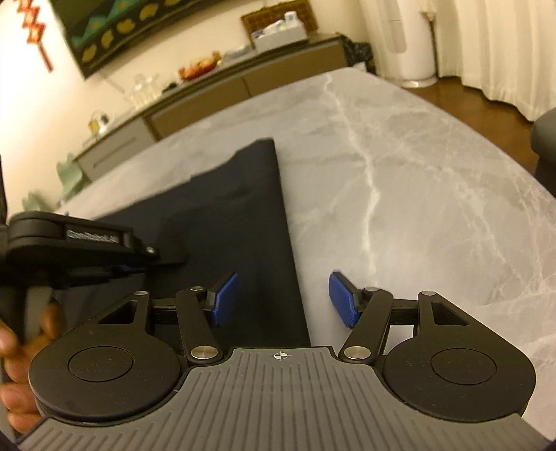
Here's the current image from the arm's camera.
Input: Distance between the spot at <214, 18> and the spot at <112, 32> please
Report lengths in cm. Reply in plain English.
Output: The Euclidean distance from the spot at <214, 18> to the spot at <112, 32> measures 64.2 cm.
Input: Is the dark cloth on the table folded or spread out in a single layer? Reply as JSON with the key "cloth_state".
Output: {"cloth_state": "folded"}
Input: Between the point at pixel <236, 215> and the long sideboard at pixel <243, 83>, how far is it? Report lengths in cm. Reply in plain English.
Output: The vector from the long sideboard at pixel <243, 83> to the point at pixel <236, 215> has a length of 119.3 cm.
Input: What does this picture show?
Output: A black gripper is held over a piece of dark folded cloth on a pale marbled table, with a hand at the left and a cluttered sideboard in the background.
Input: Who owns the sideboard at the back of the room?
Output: Can't tell from the photo.
